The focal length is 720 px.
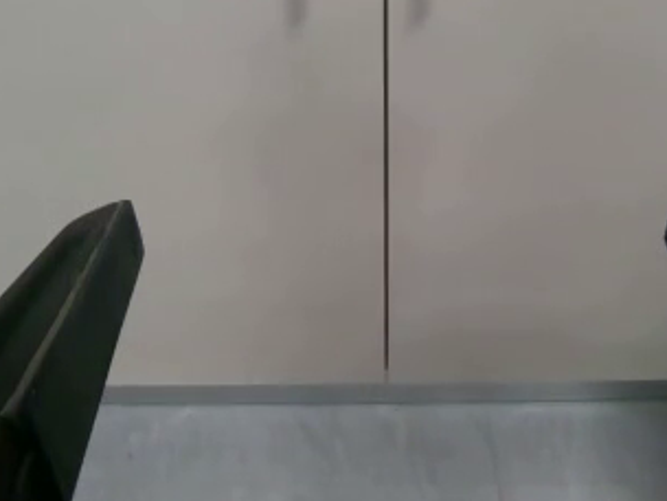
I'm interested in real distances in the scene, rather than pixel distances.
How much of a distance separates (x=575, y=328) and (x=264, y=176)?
316 millimetres

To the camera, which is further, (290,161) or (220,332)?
(220,332)

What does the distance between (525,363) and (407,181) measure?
25.3cm

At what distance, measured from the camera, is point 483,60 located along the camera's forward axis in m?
0.462

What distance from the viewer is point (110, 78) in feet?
1.569

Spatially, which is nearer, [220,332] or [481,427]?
[220,332]

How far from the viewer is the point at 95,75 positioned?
47.9cm

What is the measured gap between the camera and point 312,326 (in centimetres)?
65.2

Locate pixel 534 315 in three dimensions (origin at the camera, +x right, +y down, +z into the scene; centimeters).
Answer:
(17.7, 5.7, 63.4)

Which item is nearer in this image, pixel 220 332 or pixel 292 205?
pixel 292 205

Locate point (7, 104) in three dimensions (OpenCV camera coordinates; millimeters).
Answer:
(-221, -99, 496)

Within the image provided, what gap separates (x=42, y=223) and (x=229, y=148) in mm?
170

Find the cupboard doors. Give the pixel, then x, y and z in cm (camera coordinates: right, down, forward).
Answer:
(369, 69), at (2.3, -11.7, 46.9)

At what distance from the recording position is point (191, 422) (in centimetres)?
83.1

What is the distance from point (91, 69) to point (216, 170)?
4.29 inches

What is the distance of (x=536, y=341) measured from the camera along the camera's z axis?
0.659 meters

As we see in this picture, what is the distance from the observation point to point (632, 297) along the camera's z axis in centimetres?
61.2

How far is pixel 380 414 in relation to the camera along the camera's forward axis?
82.1cm
